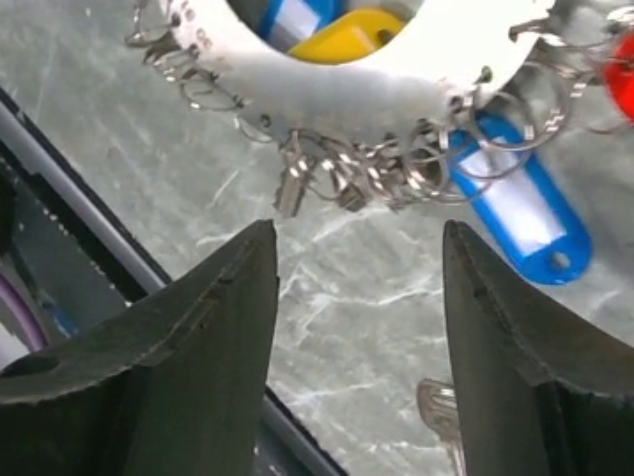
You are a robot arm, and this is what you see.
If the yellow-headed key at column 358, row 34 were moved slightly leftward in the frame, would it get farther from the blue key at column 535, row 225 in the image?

Yes

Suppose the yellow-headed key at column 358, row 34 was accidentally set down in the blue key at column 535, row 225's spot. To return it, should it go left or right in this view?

Left

